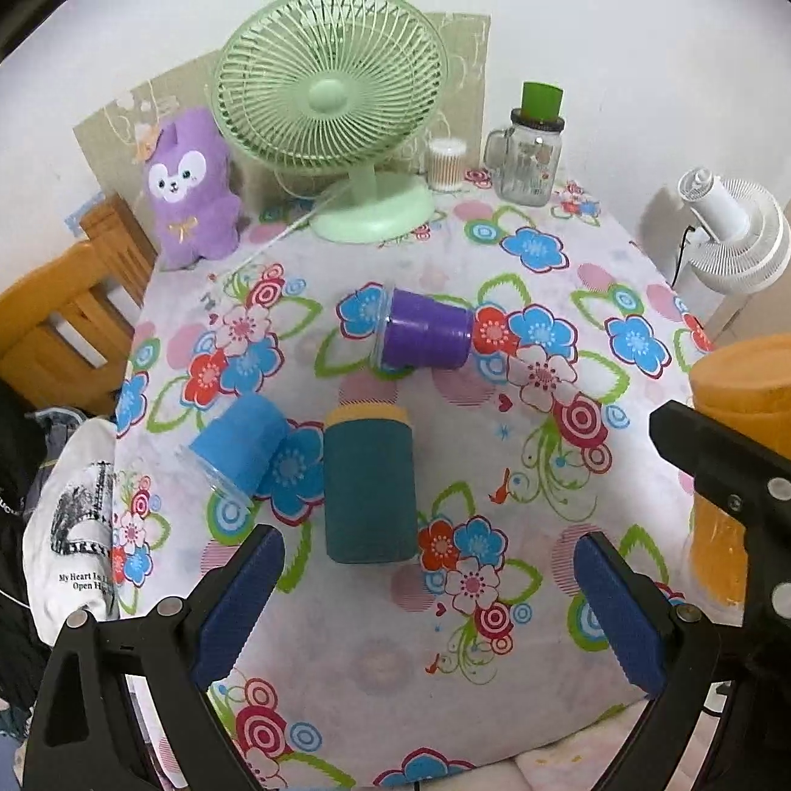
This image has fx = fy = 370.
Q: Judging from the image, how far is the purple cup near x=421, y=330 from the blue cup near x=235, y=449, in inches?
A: 6.8
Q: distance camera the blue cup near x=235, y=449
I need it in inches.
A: 10.0
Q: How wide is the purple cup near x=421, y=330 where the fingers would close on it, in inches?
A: 3.1
